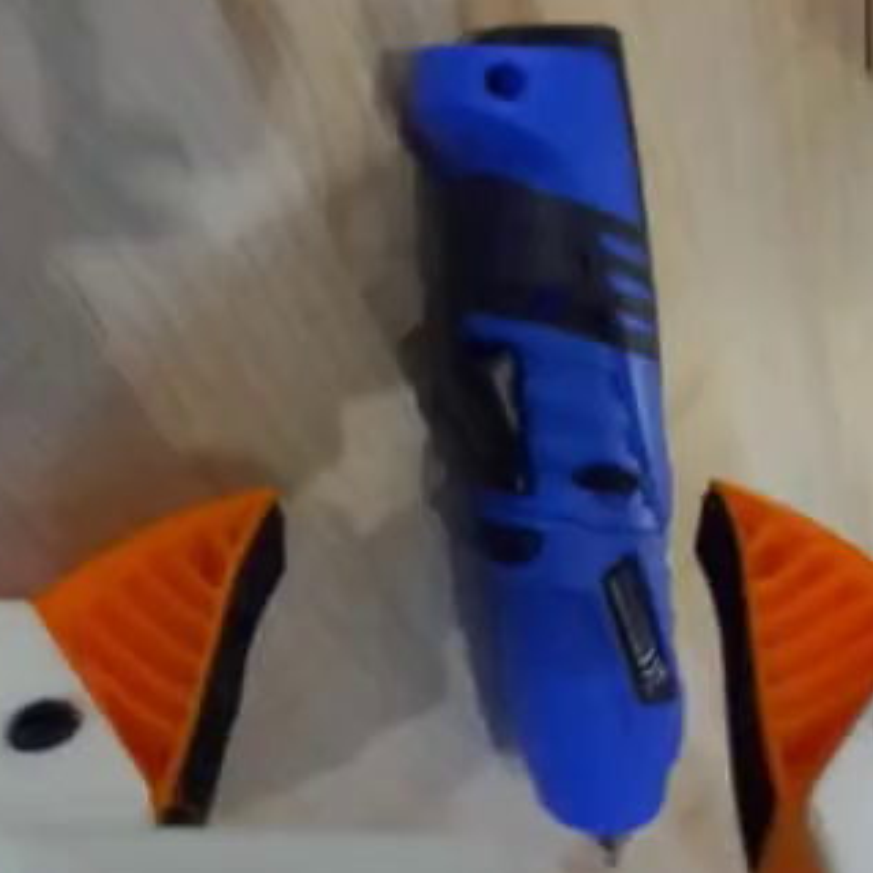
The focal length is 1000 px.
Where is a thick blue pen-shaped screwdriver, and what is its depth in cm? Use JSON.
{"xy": [515, 102], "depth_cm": 16.9}
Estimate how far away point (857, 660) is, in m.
0.138
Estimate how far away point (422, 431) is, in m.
0.225
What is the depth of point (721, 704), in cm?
36.1
